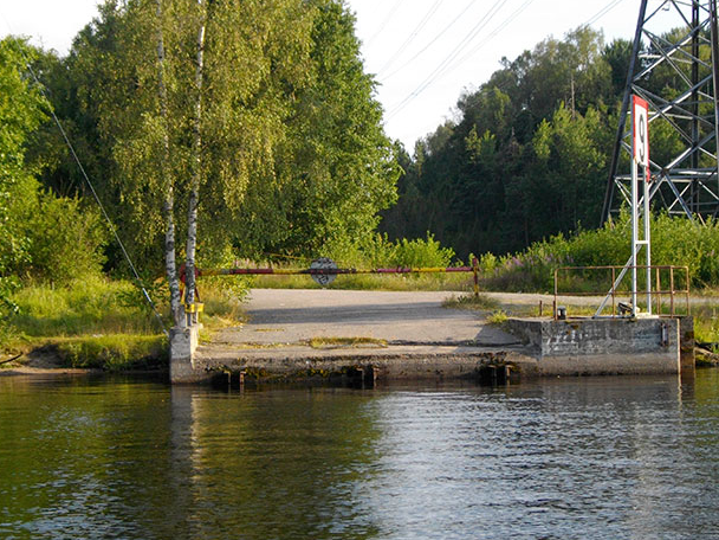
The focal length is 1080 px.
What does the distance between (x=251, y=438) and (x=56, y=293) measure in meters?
19.4

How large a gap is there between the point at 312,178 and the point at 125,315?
637 centimetres

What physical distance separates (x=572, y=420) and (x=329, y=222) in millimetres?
34055

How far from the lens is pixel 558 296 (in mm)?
32573

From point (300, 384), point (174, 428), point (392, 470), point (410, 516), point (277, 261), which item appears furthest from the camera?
point (277, 261)

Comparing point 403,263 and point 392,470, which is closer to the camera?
point 392,470

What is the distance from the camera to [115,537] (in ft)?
34.9

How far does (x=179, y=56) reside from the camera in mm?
26322

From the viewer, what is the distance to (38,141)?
2056 inches

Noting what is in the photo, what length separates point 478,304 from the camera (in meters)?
30.8

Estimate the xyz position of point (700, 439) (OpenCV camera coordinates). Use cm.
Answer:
(487, 242, 1529)

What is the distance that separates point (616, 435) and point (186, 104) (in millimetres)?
14477

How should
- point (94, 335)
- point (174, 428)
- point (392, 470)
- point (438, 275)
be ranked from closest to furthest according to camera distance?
1. point (392, 470)
2. point (174, 428)
3. point (94, 335)
4. point (438, 275)

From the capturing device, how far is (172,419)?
60.2ft

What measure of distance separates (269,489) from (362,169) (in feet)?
129

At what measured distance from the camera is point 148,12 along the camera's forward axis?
83.8 feet

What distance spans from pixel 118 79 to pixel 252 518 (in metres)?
17.4

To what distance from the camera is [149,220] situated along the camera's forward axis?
1031 inches

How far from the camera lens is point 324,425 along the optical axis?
57.3 feet

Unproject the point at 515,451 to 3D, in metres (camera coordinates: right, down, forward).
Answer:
(2.14, 2.49, 14.76)

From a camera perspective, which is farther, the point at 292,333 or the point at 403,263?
the point at 403,263

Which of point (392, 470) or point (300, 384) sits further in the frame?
point (300, 384)

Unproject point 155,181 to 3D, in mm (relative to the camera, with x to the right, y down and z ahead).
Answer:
(-4772, -2060, 25370)
